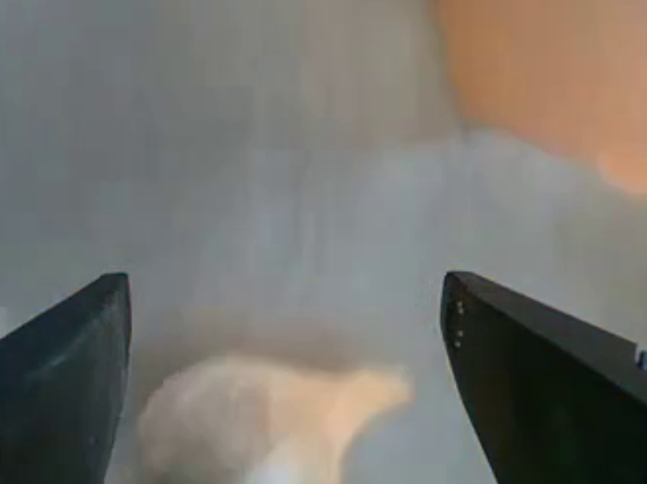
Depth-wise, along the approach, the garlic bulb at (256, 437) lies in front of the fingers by 2.5 cm.
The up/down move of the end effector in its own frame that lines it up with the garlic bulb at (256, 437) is 5.2 cm down.
